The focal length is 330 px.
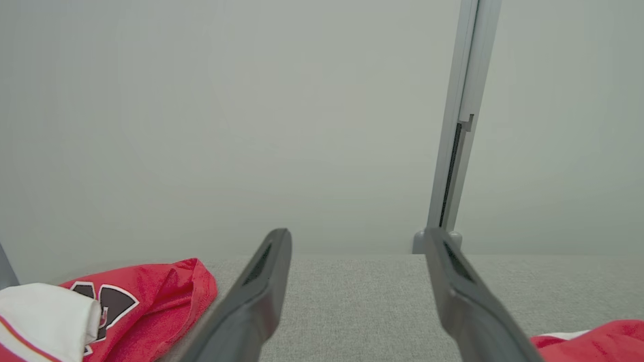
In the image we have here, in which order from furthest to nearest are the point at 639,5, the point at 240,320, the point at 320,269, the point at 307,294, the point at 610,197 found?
the point at 610,197 > the point at 639,5 > the point at 320,269 > the point at 307,294 > the point at 240,320

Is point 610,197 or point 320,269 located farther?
point 610,197

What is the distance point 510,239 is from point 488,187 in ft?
0.51

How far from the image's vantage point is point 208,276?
356 mm

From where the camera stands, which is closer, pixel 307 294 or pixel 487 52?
pixel 307 294

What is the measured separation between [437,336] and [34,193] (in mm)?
848

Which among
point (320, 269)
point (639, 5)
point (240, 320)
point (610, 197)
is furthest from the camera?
point (610, 197)

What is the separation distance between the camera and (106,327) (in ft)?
0.88

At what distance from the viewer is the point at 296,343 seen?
276mm

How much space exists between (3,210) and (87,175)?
8.69 inches

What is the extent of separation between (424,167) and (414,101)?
0.14 m

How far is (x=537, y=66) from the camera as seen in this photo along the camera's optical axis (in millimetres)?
608

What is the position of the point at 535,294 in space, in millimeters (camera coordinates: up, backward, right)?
(-122, -323, 231)

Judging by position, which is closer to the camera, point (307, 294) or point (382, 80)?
point (307, 294)

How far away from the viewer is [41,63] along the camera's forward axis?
66.2cm

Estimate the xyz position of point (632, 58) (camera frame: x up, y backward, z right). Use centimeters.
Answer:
(24.6, -58.9, 60.7)

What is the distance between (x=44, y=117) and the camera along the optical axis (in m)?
0.69

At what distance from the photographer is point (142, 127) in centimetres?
69.4

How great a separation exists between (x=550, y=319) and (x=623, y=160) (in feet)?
1.99

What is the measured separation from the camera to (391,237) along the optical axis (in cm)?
75.0

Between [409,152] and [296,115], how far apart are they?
23.6 centimetres

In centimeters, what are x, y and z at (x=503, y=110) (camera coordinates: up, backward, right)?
(14.3, -63.9, 36.4)

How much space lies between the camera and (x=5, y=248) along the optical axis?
79.9 cm
